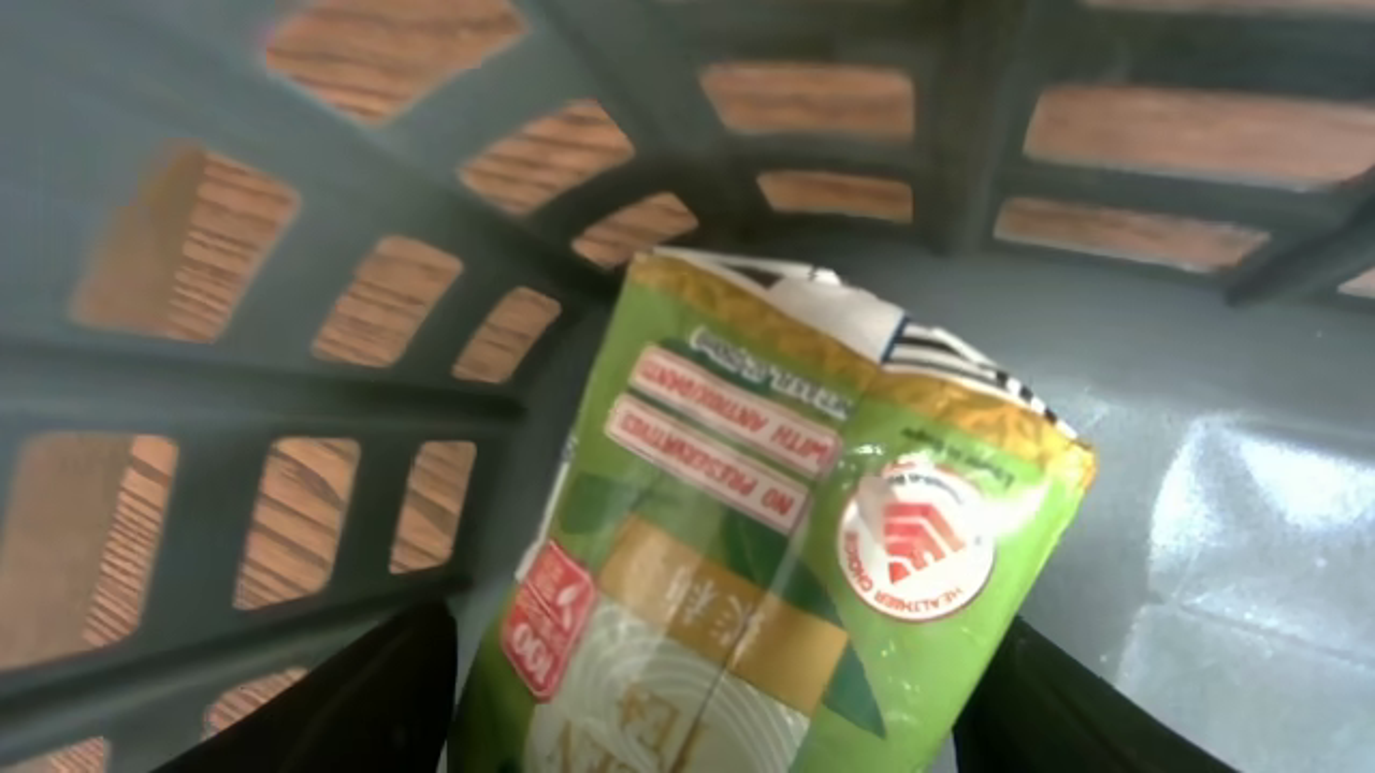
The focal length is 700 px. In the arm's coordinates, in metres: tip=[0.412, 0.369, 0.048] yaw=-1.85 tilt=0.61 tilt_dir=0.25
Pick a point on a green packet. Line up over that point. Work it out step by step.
Green packet: pixel (795, 535)
Where the gripper would land: (684, 636)
Error right in the image ~ 0.021 m
Error up in the image ~ 0.018 m
Image right, in the arm's axes = (cos(yaw), sin(yaw)) = (cos(-1.85), sin(-1.85)) = (-0.276, -0.961)
Image up, in the arm's axes = (-sin(yaw), cos(yaw)) = (0.961, -0.276)
Move = error right * image right + error up * image up = 0.021 * (-0.276, -0.961) + 0.018 * (0.961, -0.276) = (0.012, -0.025) m
Target = tip + move = (0.412, 0.369) + (0.012, -0.025) = (0.424, 0.344) m
Length of the move = sqrt(0.012**2 + (-0.025)**2) = 0.028 m
Lined up before moving (within 0.02 m)? 0.028 >= 0.02, so no
